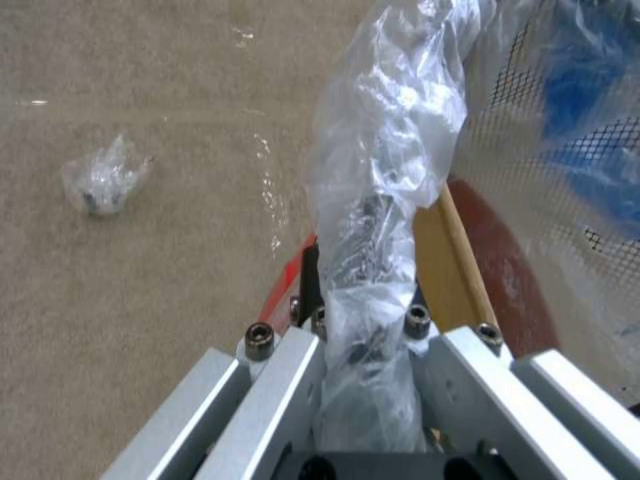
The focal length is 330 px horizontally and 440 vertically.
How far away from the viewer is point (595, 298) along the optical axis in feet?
0.586

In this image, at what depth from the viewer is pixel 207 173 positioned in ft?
1.746

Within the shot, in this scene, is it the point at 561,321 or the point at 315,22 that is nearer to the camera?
the point at 561,321

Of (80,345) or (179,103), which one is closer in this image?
(80,345)

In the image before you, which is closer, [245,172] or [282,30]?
[245,172]

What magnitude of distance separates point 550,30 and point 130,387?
462 millimetres

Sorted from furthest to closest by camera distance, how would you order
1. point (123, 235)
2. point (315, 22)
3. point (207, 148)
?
point (315, 22), point (207, 148), point (123, 235)

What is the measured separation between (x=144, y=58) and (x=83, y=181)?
24.6 cm

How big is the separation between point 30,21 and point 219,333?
498mm

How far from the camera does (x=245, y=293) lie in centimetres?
48.1

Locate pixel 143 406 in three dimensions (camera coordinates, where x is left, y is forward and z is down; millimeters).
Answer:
(211, 390, 152)

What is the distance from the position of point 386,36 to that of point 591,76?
0.385 feet

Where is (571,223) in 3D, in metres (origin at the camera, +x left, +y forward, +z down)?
(-0.143, 0.182, -0.006)

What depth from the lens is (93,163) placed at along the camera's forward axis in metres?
0.419

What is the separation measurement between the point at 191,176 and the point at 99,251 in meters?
0.152

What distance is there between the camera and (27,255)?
40.7 centimetres

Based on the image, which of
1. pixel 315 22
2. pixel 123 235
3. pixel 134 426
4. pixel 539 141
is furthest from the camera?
pixel 315 22

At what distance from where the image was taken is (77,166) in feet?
1.365

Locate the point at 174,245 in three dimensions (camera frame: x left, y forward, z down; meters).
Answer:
(0.209, 0.472, 0.007)

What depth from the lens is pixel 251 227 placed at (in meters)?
0.523

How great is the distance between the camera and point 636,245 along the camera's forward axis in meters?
0.165

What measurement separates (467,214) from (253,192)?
0.400 m

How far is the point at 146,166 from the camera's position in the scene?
46.2 centimetres
